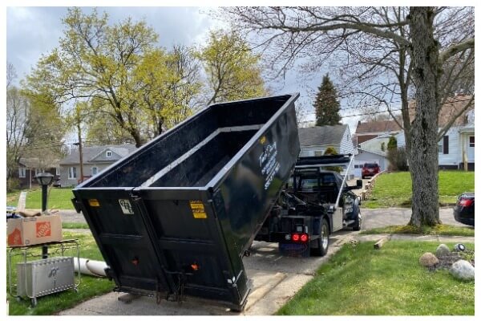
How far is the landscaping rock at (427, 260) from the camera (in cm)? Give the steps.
Opposite edges: (419, 260), (439, 260)
True size ≈ 30.0 cm
Size in pixels = 439 - 419 = 20 px
Focal length ≈ 410 px
Distance = focal length * true size / size in pixels = 410 * 30.0 / 20 = 615.0 cm
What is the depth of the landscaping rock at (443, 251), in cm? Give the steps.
Opposite edges: (435, 251), (450, 251)
True size ≈ 24.0 cm
Size in pixels = 450 - 435 = 15 px
Distance = focal length * true size / size in pixels = 410 * 24.0 / 15 = 656.0 cm
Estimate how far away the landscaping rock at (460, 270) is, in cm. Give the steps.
Opposite edges: (449, 270), (474, 270)
True size ≈ 32.8 cm
Size in pixels = 474 - 449 = 25 px
Distance = focal length * true size / size in pixels = 410 * 32.8 / 25 = 537.9 cm
